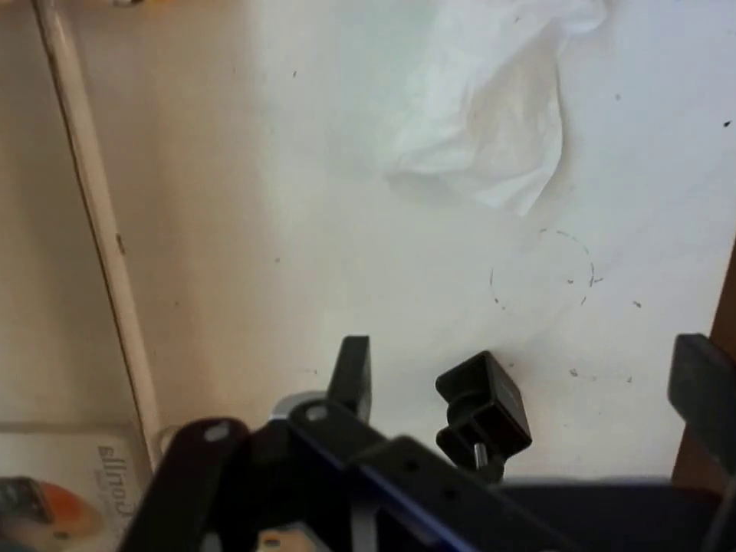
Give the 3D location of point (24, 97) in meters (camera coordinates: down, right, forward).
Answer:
(-0.112, -0.214, 0.375)

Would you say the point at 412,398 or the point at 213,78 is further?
the point at 412,398

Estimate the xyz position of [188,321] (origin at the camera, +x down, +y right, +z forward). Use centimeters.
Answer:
(3.5, -13.6, 44.5)

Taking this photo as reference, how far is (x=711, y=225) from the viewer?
367 millimetres

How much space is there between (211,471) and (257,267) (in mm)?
327

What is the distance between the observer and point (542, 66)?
33.1cm

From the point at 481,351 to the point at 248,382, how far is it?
18.8 cm

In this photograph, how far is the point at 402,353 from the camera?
43.5 centimetres

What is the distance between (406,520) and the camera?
8.3cm

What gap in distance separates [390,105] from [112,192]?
202 millimetres

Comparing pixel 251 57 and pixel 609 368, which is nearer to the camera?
pixel 251 57

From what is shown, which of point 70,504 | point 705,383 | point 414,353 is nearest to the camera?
point 705,383

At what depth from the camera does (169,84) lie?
372mm

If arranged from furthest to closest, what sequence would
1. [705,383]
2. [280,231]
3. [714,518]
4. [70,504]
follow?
[70,504] → [280,231] → [705,383] → [714,518]

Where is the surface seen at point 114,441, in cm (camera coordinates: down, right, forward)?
(13.6, -20.7, 48.3)

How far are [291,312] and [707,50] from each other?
1.075 ft

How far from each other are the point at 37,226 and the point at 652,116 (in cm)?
42.0

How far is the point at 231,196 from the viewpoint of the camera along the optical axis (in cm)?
39.9

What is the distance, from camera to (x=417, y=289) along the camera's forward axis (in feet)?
1.348

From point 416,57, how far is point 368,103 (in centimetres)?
4.1

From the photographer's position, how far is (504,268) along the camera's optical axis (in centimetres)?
39.6

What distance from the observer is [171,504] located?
9.2cm

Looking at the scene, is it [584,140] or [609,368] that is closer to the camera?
[584,140]
